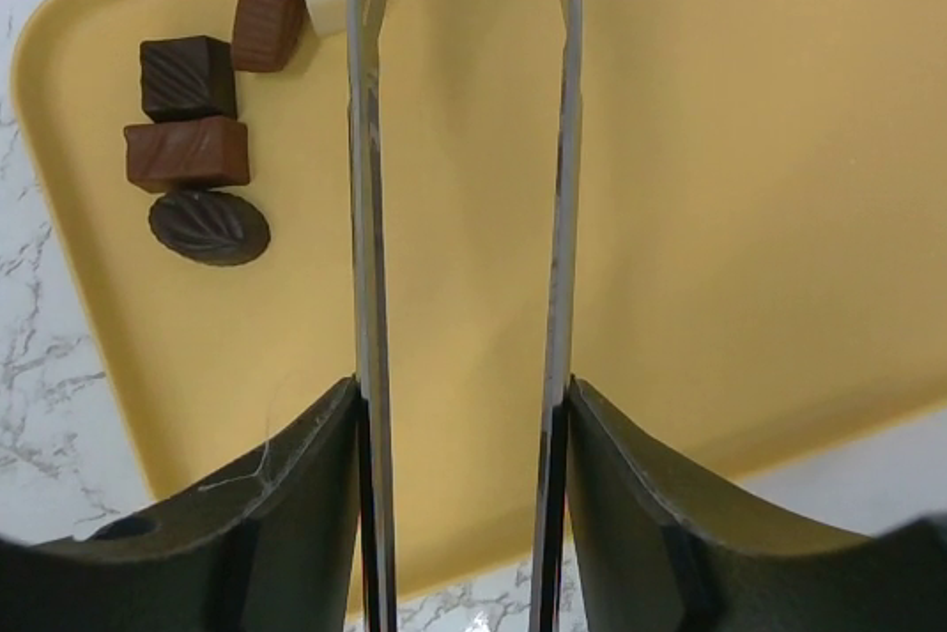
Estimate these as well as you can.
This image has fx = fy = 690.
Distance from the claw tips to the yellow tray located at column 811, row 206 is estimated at 5.4 in.
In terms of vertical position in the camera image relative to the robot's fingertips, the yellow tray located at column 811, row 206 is further up.
